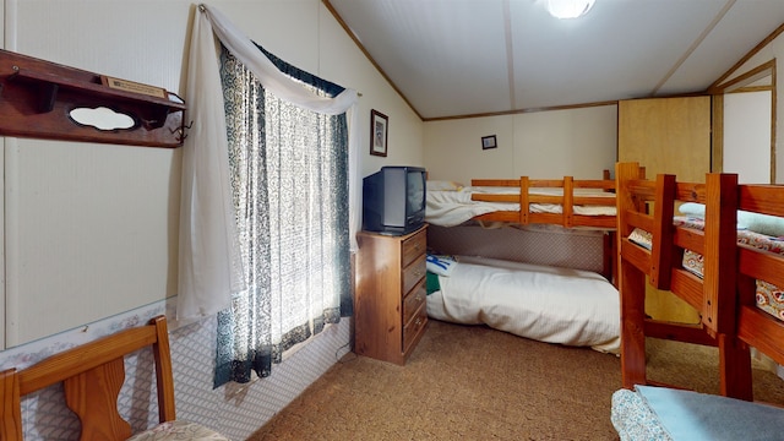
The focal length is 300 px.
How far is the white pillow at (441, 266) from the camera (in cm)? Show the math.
Endpoints: (426, 263), (456, 263)
Actual size ~ 29.7 cm
Size in pixels = 456 - 426 = 30 px
Depth = focal length * actual size / size in pixels = 300 * 29.7 / 30 = 297.0 cm
